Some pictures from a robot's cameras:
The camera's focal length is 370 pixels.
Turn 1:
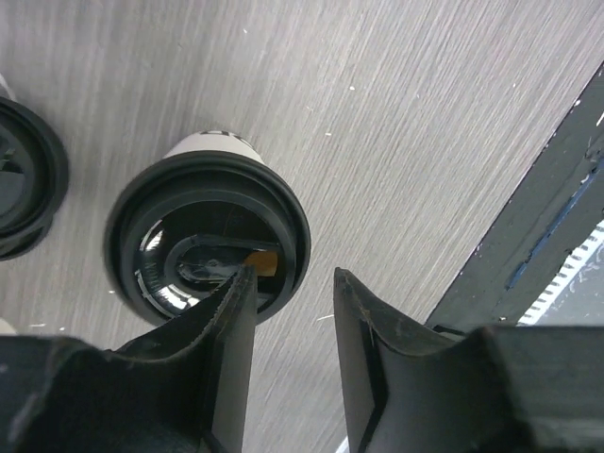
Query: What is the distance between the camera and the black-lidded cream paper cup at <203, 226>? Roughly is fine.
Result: 156 millimeters
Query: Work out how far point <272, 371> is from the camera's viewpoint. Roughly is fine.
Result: 367 millimeters
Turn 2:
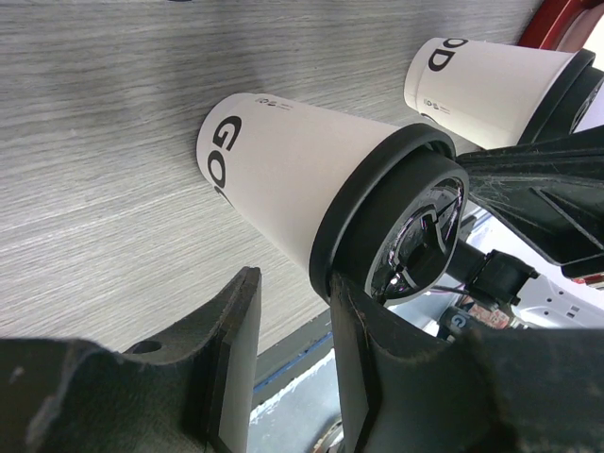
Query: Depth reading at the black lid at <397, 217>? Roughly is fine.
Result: 136 millimeters
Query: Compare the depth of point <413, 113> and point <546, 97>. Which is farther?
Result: point <413, 113>
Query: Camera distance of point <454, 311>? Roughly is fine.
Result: 954 millimeters
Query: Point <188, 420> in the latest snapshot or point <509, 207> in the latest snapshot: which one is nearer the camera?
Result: point <188, 420> in the latest snapshot
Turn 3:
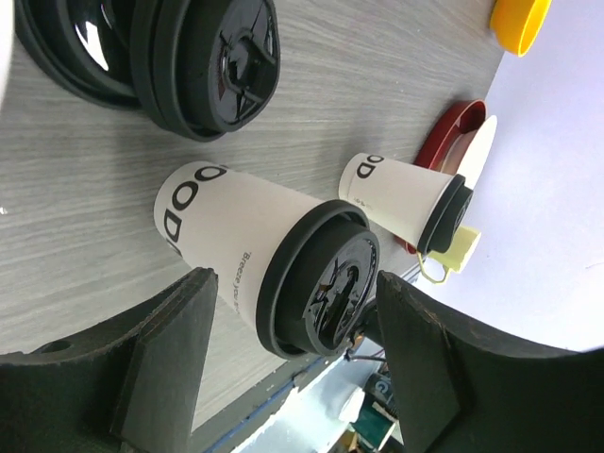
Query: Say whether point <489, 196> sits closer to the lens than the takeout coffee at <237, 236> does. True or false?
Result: false
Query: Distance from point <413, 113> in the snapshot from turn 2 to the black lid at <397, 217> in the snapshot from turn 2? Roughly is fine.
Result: 247 millimeters
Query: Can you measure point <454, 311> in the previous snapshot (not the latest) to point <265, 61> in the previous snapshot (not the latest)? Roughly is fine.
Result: 906 millimeters
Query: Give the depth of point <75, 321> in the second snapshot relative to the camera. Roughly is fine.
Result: 212 millimeters
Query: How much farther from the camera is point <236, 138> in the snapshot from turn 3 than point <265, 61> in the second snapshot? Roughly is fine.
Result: 52 millimeters
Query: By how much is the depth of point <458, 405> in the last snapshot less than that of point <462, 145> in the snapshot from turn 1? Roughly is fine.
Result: 216 millimeters
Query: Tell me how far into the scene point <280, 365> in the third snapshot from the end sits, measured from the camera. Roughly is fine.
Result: 365 millimeters
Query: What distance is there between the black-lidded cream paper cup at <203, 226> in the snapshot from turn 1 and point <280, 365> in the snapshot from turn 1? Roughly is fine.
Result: 250 millimeters
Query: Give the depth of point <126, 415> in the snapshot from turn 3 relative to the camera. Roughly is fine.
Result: 72 millimeters
